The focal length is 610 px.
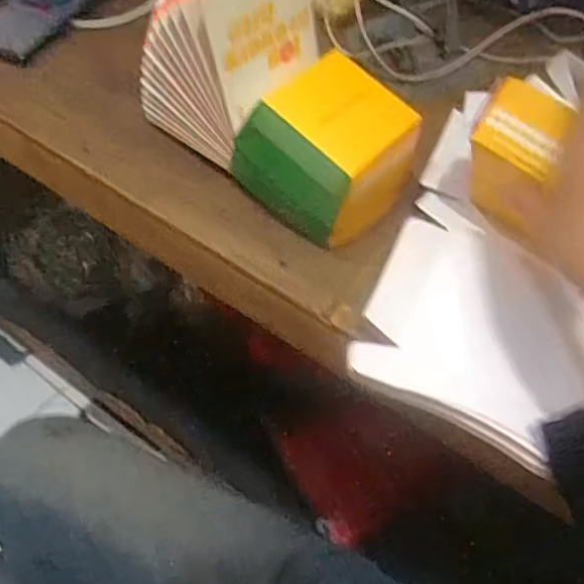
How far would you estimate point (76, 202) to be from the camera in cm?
57.3

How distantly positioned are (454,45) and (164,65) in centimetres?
33.7

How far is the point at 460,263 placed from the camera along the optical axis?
1.482 feet

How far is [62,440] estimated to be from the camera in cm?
56.6

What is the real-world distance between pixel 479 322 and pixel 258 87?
248mm

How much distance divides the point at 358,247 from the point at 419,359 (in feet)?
0.387

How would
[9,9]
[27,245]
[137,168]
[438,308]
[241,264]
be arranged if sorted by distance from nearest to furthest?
1. [438,308]
2. [241,264]
3. [137,168]
4. [9,9]
5. [27,245]

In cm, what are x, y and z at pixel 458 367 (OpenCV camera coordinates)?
(11.2, 5.1, 40.9)

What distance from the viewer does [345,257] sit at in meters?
0.487

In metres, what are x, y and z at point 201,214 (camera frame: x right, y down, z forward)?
(-0.077, -0.066, 0.514)

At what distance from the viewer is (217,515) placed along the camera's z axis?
505mm

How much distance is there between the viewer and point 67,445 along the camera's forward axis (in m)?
0.563

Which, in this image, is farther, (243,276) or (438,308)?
(243,276)

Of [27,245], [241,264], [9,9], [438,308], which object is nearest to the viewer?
[438,308]

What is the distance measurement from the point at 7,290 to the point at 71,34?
78.8cm

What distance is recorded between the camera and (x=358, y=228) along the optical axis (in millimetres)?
488

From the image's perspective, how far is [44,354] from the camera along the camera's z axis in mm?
1296

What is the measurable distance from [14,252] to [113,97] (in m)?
0.783

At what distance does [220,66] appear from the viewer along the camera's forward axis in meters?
0.448

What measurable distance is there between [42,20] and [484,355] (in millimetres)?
570

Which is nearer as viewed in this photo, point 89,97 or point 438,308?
point 438,308

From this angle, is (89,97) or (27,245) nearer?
(89,97)

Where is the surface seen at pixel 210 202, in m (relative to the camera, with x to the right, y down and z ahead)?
(-0.070, -0.077, 0.521)
